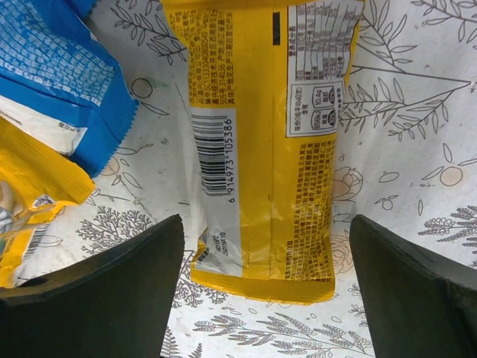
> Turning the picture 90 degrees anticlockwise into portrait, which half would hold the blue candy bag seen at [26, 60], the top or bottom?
bottom
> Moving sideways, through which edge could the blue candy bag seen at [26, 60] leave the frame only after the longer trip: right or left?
right
